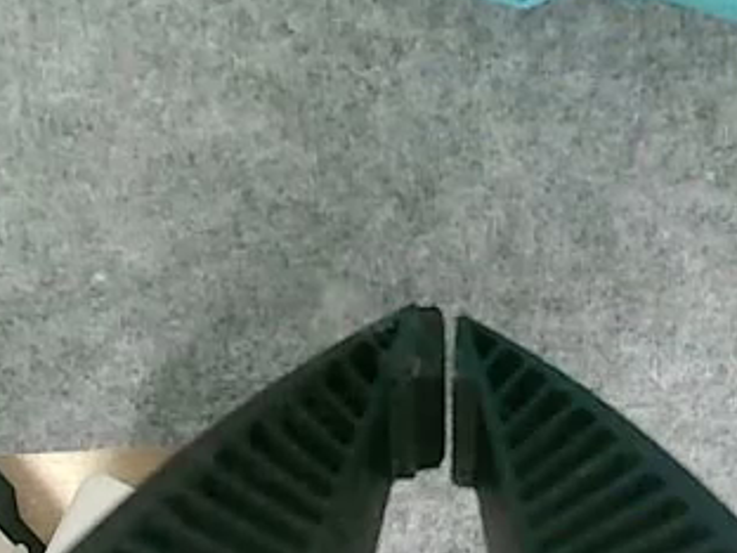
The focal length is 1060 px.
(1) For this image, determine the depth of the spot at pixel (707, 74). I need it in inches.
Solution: Somewhere near 8.9 inches.
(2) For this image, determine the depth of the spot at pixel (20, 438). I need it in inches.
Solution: Somewhere near 10.3 inches.
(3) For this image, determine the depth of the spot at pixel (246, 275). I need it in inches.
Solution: Somewhere near 9.7 inches.
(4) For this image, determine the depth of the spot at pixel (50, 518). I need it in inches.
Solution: Somewhere near 10.8 inches.
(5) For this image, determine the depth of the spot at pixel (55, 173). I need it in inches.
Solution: Somewhere near 9.4 inches.
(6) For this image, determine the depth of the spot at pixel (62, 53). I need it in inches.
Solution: Somewhere near 9.0 inches.
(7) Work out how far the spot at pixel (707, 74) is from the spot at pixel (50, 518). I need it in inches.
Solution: It comes to 7.3 inches.
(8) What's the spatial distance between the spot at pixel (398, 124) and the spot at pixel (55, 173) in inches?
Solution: The distance is about 2.9 inches.
